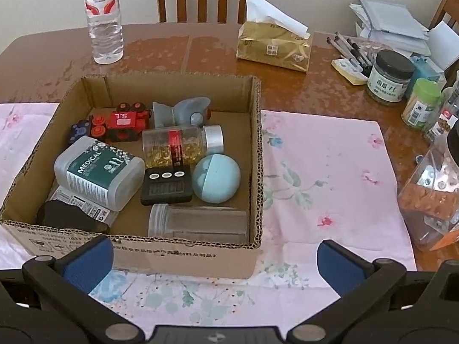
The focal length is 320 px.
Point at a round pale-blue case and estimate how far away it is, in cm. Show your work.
Position in the image: (216, 179)
Opposite edges: (192, 179), (240, 179)
Size in pixels = 240 - 192 = 48 px
Real size: about 5.2 cm
Depth = focal length * real size / size in pixels = 320 * 5.2 / 48 = 34.7 cm
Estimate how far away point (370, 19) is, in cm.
98.5
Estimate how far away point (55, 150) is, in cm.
36.0
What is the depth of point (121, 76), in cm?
41.1
